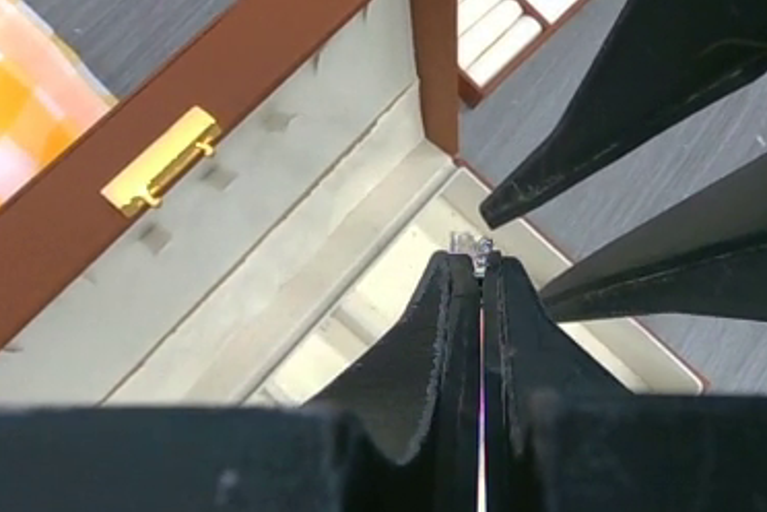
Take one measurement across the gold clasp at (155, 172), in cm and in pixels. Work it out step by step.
True span ≈ 3.1 cm
Edges: (118, 207), (213, 120)
Apparent span = √((213 − 118)² + (207 − 120)²) = 129 px
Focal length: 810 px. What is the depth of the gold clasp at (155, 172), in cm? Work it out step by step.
Depth = focal length × true span / apparent span = 810 × 3.1 / 129 = 19.5 cm
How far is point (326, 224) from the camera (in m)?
0.36
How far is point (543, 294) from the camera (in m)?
0.17
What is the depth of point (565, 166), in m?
0.14
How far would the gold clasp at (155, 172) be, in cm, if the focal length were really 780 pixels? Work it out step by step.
Depth = focal length × true span / apparent span = 780 × 3.1 / 129 = 18.7 cm
